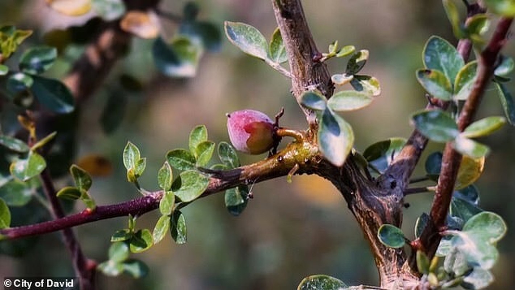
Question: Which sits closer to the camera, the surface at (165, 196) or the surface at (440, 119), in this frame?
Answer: surface at (440, 119)

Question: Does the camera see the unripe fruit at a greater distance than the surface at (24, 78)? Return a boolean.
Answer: False

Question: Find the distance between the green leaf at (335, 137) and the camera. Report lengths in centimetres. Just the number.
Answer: 18.2

